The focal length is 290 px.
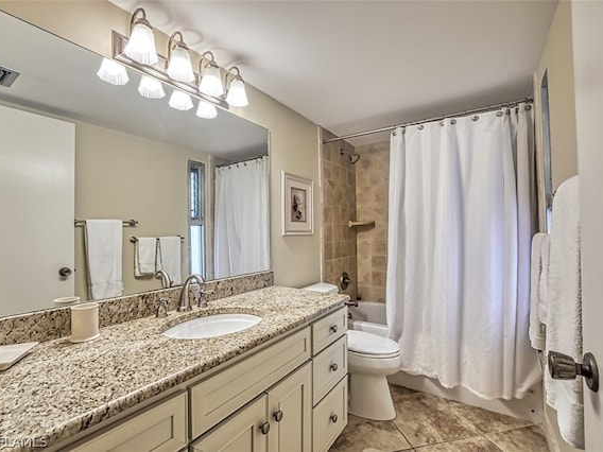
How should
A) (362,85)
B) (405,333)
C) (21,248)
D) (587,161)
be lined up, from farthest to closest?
(405,333) > (362,85) > (21,248) > (587,161)

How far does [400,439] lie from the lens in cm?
171

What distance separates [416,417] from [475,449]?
14.6 inches

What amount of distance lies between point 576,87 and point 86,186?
60.7 inches

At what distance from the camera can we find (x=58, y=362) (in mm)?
833

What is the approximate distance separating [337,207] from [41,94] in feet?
7.17

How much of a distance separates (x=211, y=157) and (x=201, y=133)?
5.5 inches

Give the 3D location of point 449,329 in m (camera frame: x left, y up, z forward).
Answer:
(-1.06, -0.74, 2.02)

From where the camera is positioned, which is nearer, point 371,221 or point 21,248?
point 21,248

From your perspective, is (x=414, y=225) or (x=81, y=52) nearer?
(x=81, y=52)

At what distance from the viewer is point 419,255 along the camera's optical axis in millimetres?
2223

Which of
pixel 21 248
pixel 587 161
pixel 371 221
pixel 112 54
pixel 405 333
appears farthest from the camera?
pixel 371 221

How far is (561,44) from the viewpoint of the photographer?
1172mm

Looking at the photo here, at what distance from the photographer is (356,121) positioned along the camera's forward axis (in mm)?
2485

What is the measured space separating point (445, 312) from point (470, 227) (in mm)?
633

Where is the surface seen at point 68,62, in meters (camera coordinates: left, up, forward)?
(0.88, 0.62, 1.13)

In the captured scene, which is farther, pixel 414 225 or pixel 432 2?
pixel 414 225

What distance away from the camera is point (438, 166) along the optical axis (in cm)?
212

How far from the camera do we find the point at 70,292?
1099 millimetres

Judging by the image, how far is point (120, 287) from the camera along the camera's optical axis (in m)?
1.23

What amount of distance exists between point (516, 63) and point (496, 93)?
0.38 m

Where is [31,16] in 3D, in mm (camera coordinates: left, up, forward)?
(926, 722, 1030)

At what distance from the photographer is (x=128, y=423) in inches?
26.3
